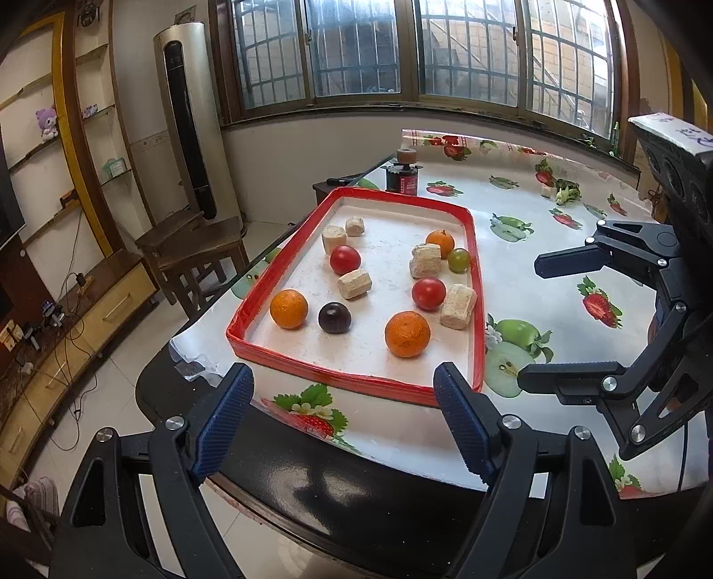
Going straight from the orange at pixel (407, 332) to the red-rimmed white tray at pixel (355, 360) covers 4.9 centimetres.
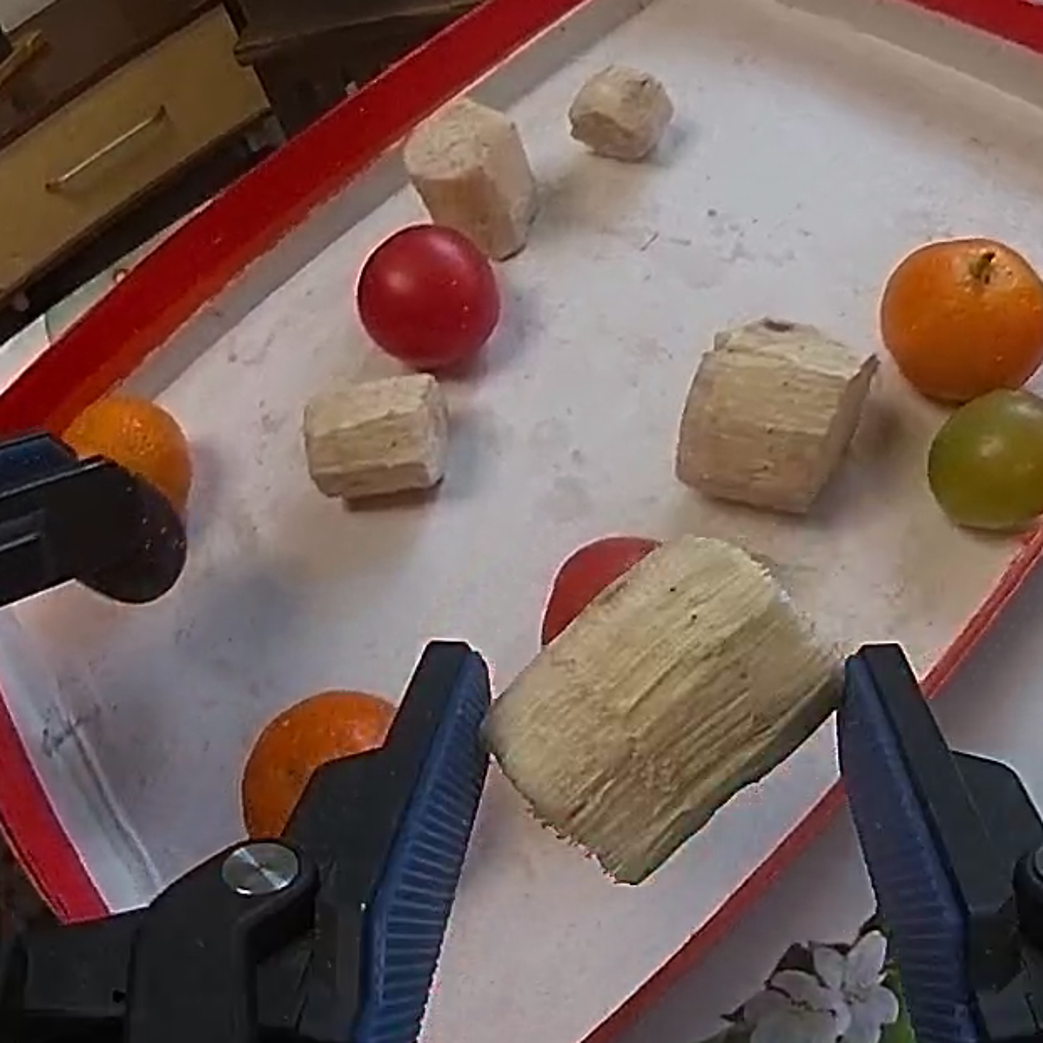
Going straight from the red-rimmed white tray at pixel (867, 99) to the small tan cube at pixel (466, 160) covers 11.3 centimetres.
